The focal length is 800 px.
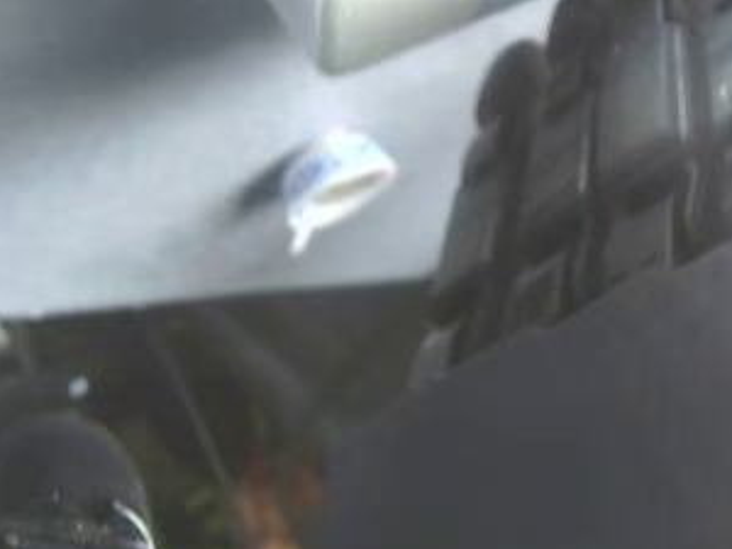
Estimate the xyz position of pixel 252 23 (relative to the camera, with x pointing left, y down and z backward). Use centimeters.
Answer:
(2.7, -6.1, -19.7)

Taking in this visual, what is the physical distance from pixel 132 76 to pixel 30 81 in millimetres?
23

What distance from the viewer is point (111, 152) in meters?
0.23

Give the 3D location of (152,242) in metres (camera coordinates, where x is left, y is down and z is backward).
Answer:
(0.075, -0.012, -0.308)

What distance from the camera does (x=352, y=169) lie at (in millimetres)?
285

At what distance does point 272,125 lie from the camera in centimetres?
26.0

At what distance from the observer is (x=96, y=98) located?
0.649 ft

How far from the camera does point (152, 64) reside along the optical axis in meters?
0.19

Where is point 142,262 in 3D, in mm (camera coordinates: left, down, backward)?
(82, -6, -324)

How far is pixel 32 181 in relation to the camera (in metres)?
0.22

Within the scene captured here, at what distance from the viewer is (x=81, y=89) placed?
19.1cm

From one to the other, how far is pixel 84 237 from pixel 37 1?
0.420 feet

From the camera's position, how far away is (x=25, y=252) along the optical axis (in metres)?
0.26

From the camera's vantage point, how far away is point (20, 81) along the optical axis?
7.03 inches

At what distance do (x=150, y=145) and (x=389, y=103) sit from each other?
9.2 centimetres
